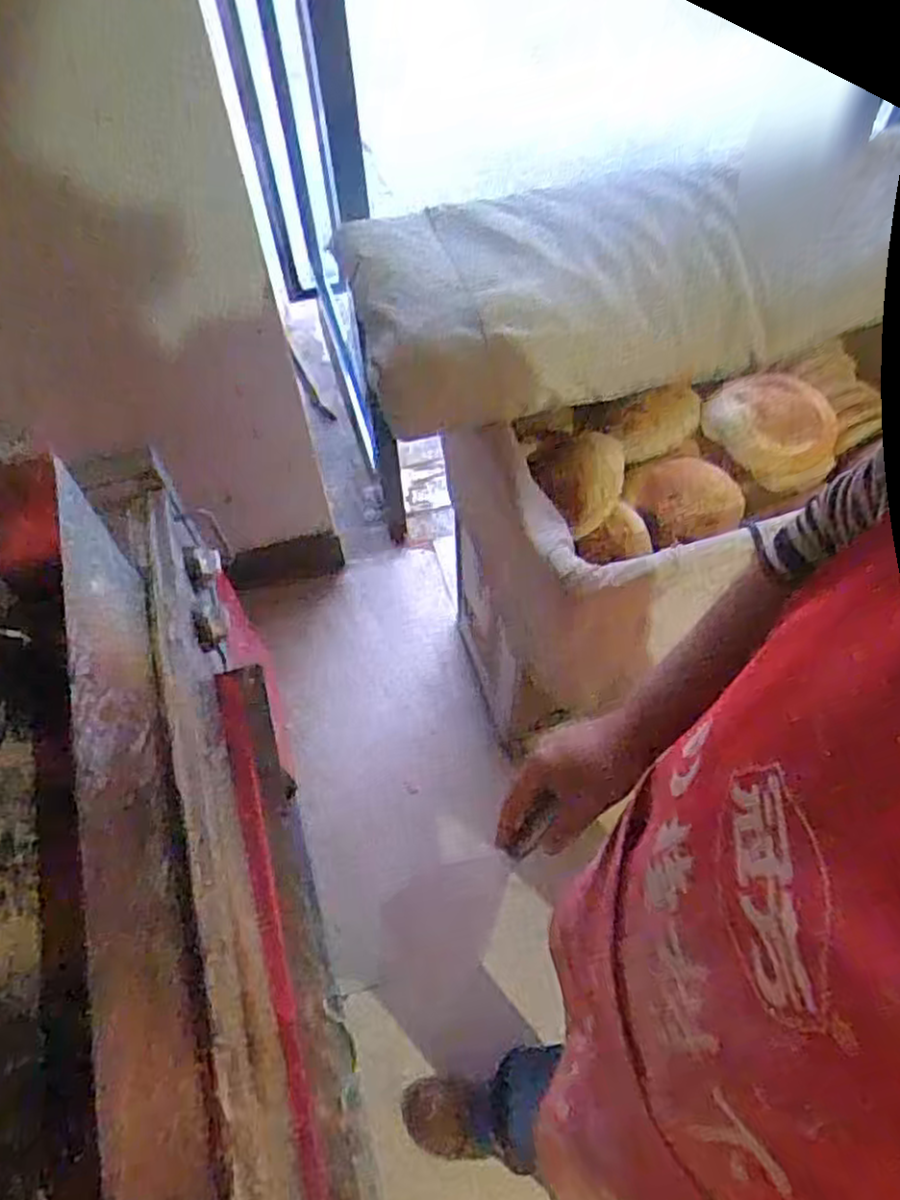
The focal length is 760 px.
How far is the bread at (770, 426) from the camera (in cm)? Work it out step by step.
Edge pixels: (701, 428), (839, 428)
True size ≈ 15.5 cm
Size in the image = 839 - 701 = 138 px
Distance from the camera = focal length × true size / size in the image = 760 × 15.5 / 138 = 85.4 cm
